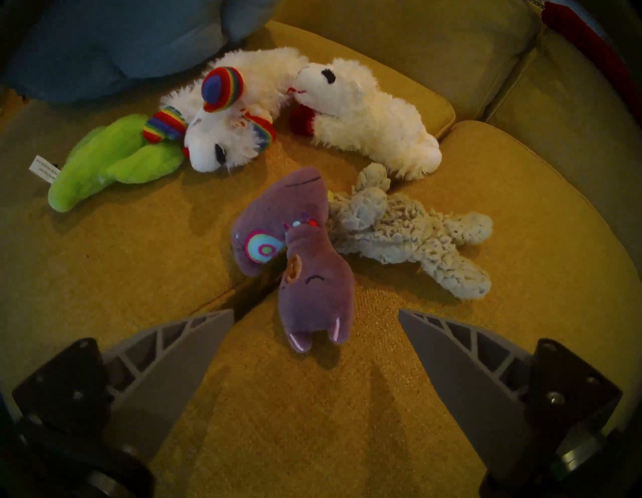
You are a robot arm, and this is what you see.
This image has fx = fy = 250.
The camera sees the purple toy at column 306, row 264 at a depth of 13.0 cm.
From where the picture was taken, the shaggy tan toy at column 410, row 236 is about 14.7 cm away.
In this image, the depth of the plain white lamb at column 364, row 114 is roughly 20.8 cm.
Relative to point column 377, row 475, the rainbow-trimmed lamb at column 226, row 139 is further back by 6.4 cm.
